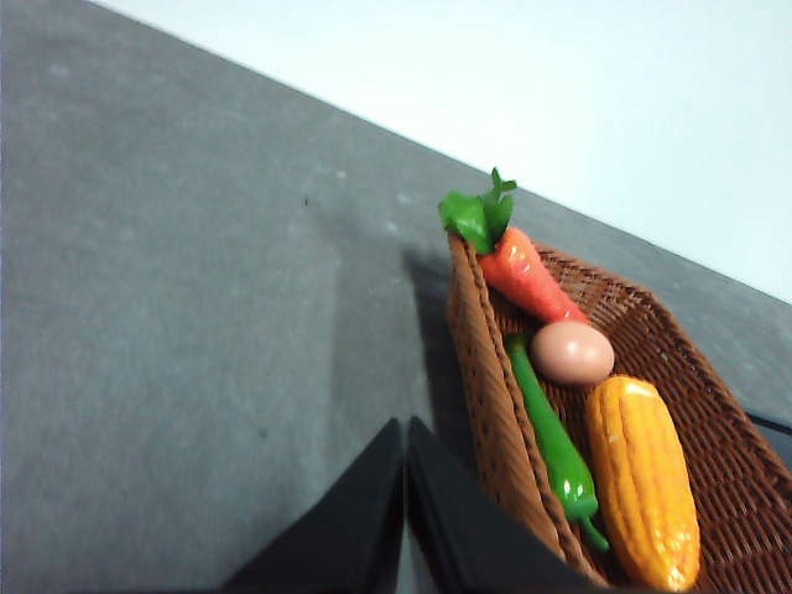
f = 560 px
Prompt: how do i move the hand so it points straight at the corn, left/right and up/down
A: left by 11.4 cm / down by 10.8 cm
B: right by 11.4 cm / up by 10.8 cm
C: left by 11.4 cm / up by 10.8 cm
D: right by 11.4 cm / down by 10.8 cm
Response: D

Prompt: how do i move the hand so it points straight at the green pepper, left/right and up/down
A: left by 7.4 cm / down by 9.6 cm
B: left by 7.4 cm / up by 9.6 cm
C: right by 7.4 cm / down by 9.6 cm
D: right by 7.4 cm / up by 9.6 cm
Response: C

Prompt: Where does the red-orange carrot sit laterally compared with the fingertips?
A: left by 8.7 cm
B: right by 8.7 cm
Response: B

Prompt: Report the distance the red-orange carrot lies ahead of the fingertips along the gripper's heading.
A: 111.0 cm
B: 43.0 cm
C: 69.1 cm
D: 26.7 cm
Response: D

Prompt: sideways offset the brown wicker basket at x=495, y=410 vs gripper
A: right by 4.0 cm
B: left by 4.0 cm
Response: A

Prompt: Would a move to the left bring the gripper in line with the pinkish egg?
A: No
B: Yes
Response: A

